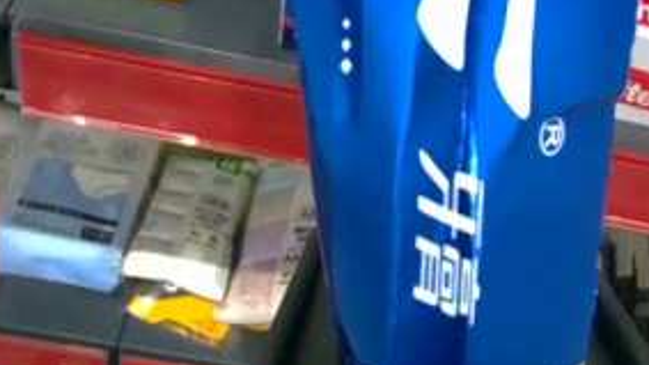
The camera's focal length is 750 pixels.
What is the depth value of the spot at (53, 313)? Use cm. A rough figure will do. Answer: I'd say 72 centimeters.
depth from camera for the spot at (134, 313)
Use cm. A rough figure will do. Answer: Somewhere near 73 centimeters.
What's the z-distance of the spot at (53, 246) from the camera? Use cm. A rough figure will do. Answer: The depth is 72 centimeters.
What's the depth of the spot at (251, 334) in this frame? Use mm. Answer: Roughly 723 millimeters from the viewpoint.
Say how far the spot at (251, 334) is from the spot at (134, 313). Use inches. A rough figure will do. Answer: I get 5 inches.
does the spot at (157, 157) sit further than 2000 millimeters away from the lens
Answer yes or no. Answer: No
